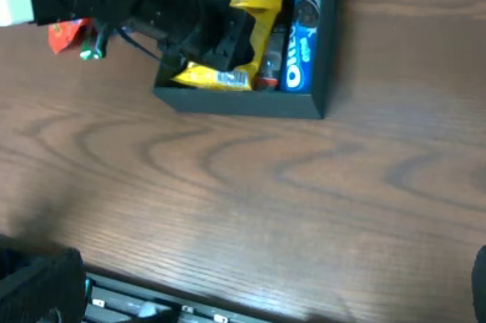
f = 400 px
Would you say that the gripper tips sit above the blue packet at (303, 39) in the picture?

no

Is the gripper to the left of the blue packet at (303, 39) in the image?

yes

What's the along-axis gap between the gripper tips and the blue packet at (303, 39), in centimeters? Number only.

40.9

